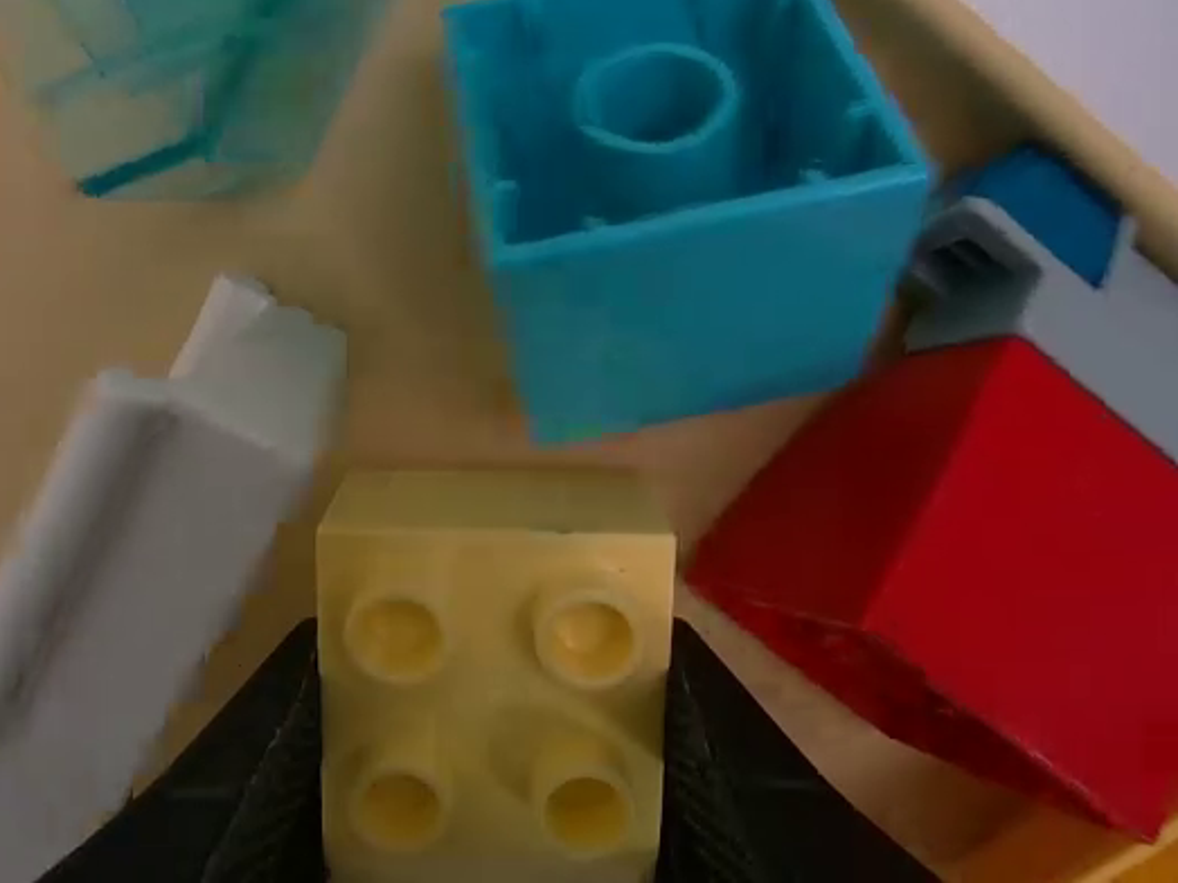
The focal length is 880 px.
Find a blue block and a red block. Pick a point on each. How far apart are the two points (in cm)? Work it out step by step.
Blue block: pixel (706, 300), depth ≈ 7.0 cm
Red block: pixel (931, 571), depth ≈ 7.0 cm
Gap in the image plane ≈ 2.8 cm
Depth gap = 7.0 − 7.0 = 0.0 cm
Straight-line distance = √(gap in the image plane² + depth gap²) = √(2.8² + 0.0²) = 2.8 cm
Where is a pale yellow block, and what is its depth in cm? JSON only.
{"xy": [496, 647], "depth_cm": 7.8}
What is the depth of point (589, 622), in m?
0.08
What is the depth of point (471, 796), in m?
0.08
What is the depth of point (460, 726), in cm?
7.8
